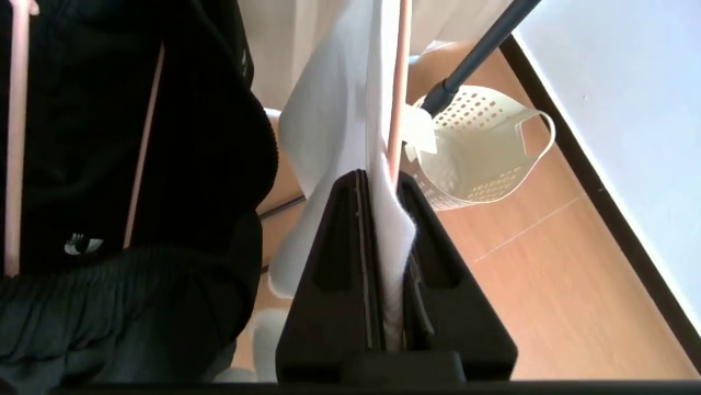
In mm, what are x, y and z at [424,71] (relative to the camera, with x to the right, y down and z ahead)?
(320, -532, 1478)

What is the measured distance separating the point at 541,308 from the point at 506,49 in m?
1.091

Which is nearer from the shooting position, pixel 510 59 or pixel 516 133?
pixel 516 133

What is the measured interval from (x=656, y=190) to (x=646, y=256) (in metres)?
0.281

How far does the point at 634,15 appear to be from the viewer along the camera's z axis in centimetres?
108.9

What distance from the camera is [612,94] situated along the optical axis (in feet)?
4.058

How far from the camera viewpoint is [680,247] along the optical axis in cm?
125.5

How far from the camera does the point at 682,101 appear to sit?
1072 millimetres

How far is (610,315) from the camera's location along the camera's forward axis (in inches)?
53.59

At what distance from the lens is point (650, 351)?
4.421 feet

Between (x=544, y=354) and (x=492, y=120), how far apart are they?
86.2 cm

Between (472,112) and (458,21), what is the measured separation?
1.232 feet

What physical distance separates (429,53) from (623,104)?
0.733 metres

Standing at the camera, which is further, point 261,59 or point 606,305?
point 606,305

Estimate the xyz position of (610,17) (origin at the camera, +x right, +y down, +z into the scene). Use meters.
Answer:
(0.856, -0.595, 1.144)

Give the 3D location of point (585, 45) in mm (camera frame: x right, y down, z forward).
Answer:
(844, -547, 1248)

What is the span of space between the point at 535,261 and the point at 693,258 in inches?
19.84

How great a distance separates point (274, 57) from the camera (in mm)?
948

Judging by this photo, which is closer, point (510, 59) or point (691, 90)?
point (691, 90)

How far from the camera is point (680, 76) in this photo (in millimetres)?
1052

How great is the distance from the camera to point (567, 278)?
4.512ft
